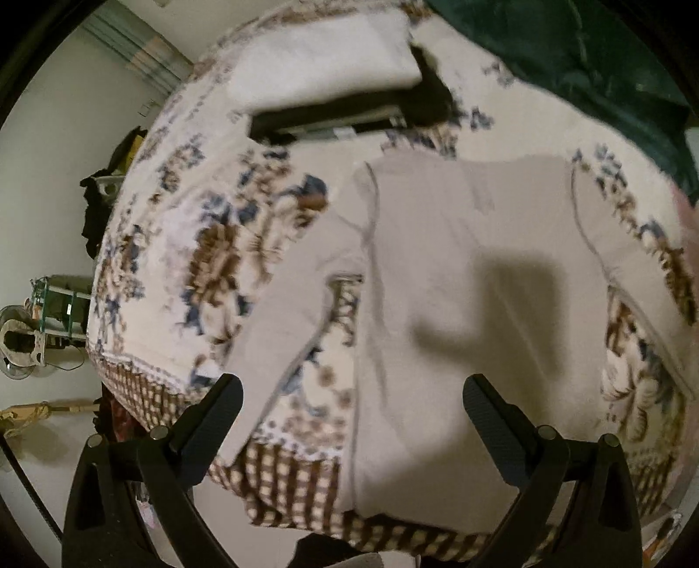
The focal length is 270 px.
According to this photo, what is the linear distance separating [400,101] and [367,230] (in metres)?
0.19

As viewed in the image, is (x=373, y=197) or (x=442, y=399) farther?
(x=373, y=197)

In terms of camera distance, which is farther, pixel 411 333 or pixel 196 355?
pixel 196 355

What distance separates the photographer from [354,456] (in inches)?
10.86

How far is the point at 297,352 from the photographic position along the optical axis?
320 mm

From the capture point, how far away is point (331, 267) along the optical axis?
33.0 centimetres

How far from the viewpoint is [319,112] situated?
0.993ft

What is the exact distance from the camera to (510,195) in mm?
271

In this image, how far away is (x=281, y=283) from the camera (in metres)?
0.35

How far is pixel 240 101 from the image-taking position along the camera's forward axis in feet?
0.92

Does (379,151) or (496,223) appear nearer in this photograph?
(496,223)

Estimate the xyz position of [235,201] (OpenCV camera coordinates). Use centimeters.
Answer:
(-19.5, -16.3, 40.3)

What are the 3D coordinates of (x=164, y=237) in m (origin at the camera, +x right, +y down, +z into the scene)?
(-0.397, -0.128, 0.459)

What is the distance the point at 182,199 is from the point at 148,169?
0.34 m

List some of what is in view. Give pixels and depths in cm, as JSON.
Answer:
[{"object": "flat-spread grey shirt", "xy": [463, 306], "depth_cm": 27.2}]

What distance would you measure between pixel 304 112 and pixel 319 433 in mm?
425

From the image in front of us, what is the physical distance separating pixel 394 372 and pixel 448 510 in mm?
191

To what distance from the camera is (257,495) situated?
30.6cm
